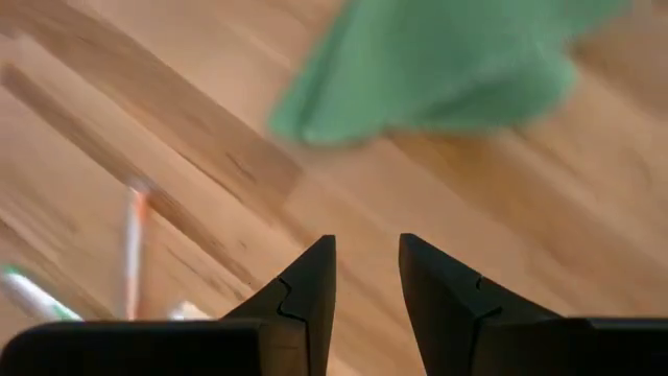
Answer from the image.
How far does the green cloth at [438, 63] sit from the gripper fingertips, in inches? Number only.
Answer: 4.5
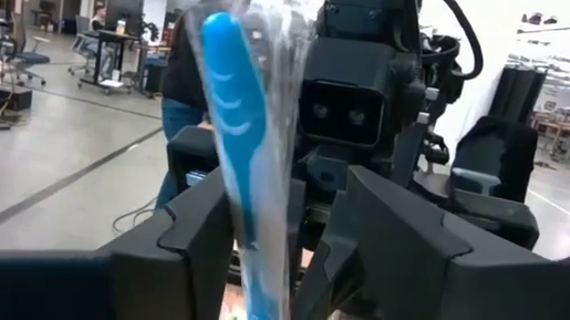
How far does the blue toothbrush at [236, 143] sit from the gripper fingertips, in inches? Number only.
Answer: 1.6
